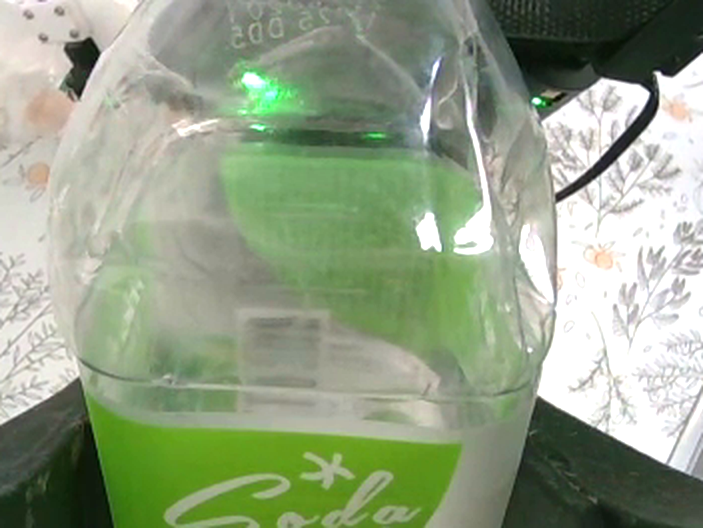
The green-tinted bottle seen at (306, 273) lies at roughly 8.2 centimeters from the camera.
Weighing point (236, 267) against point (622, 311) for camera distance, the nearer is point (236, 267).
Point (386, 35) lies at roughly 8.4 centimeters from the camera.
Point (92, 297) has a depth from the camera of 8.6 centimeters.
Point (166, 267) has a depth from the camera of 8.3 centimeters.
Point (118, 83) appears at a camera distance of 8.9 centimeters.
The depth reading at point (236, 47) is 8.4 centimeters.
